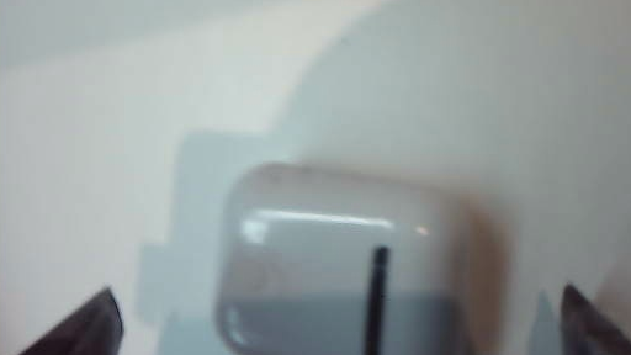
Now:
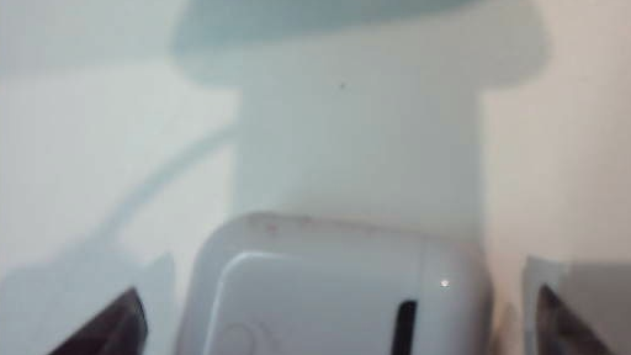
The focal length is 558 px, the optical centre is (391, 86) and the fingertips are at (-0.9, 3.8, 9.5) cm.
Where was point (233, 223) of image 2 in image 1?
[249, 173]
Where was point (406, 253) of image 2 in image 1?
[384, 199]
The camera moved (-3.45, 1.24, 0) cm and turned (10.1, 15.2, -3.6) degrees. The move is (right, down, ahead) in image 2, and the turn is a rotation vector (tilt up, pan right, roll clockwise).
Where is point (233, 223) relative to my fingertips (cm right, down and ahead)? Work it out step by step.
Same point in image 1: (249, 173)
Lens distortion: small
Corrected for the turn = (249, 173) rotated by (-10.1, -15.2, 3.6) degrees = (54, 279)
Parallax in x = 54 - 233 = -179 px
Pixels from centre = 54 - 391 = -337 px
Depth = (focal length × move right - pixels from centre × move ahead) / parallax = (558 × (-3.45) - (-337) × 0) / (-179) = (-1925.1 - 0) / (-179) = -1925.1 / (-179) = 10.8 cm
Right of the camera = (x - centre x) × depth / focal length = (233 - 391) × 10.8 / 558 = -3.1 cm
Down from the camera = (y - centre y) × depth / focal length = (223 - 86) × 10.8 / 558 = 2.7 cm
Offset = (right, down, depth) - fingertips = (-3.1, 2.7, 10.8) - (-0.9, 3.8, 9.5) = (-2.2, -1.1, 1.3) cm
Is that point where the fingertips would close? no
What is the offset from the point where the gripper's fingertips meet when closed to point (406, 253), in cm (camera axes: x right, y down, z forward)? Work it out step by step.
Same point in image 1: (384, 199)
Lens distortion: small
Corrected for the turn = (384, 199) rotated by (-10.1, -15.2, 3.6) degrees = (216, 309)
Parallax in x = 216 - 406 = -190 px
Pixels from centre = 216 - 391 = -175 px
Depth = (focal length × move right - pixels from centre × move ahead) / parallax = (558 × (-3.45) - (-175) × 0) / (-190) = (-1925.1 - 0) / (-190) = -1925.1 / (-190) = 10.1 cm
Right of the camera = (x - centre x) × depth / focal length = (406 - 391) × 10.1 / 558 = 0.3 cm
Down from the camera = (y - centre y) × depth / focal length = (253 - 86) × 10.1 / 558 = 3.0 cm
Offset = (right, down, depth) - fingertips = (0.3, 3.0, 10.1) - (-0.9, 3.8, 9.5) = (1.2, -0.8, 0.6) cm
Is that point where the fingertips would close? maybe
